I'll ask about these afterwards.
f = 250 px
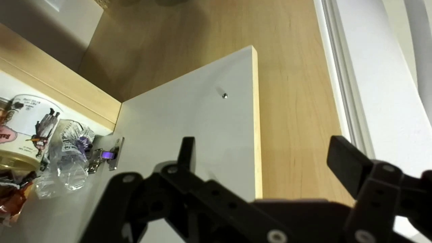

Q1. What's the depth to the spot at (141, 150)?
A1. The camera is 40.5 cm from the spot at (141, 150).

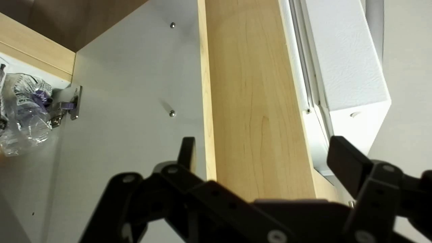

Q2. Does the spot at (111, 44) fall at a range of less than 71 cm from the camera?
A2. Yes

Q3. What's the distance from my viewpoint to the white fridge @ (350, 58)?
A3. Around 30.1 cm.

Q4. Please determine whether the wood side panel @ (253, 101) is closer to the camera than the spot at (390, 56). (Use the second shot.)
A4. Yes

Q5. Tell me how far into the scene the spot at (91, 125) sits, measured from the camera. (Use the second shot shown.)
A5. I'd say 39.0 cm.

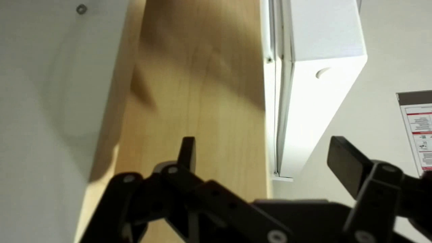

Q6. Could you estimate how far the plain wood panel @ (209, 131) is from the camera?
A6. It's 19.2 cm away.

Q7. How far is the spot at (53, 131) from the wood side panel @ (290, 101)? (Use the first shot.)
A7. Looks like 38.4 cm.

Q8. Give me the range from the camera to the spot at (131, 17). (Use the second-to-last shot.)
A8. Its depth is about 40.5 cm.

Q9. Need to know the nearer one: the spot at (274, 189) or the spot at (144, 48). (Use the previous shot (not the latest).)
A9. The spot at (274, 189) sits closer.

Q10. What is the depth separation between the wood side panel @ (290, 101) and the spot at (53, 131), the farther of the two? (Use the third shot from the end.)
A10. Estimated 5.7 cm.

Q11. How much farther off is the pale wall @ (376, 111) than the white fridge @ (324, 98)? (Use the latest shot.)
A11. 78.1 cm behind.

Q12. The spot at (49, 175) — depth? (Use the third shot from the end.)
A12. Its depth is about 45.8 cm.

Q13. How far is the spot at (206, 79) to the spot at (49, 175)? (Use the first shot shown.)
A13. Straight line: 34.4 cm.

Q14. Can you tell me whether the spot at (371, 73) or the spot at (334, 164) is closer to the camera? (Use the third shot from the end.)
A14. The spot at (334, 164) is the nearer one.

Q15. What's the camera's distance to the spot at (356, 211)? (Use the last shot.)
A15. I'd say 8.1 cm.

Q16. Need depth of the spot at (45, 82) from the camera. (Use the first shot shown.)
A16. It's 38.3 cm away.

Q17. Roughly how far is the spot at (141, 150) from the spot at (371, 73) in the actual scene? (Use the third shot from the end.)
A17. It comes to 36.6 cm.

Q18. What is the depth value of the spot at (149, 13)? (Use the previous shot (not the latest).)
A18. The depth is 37.6 cm.

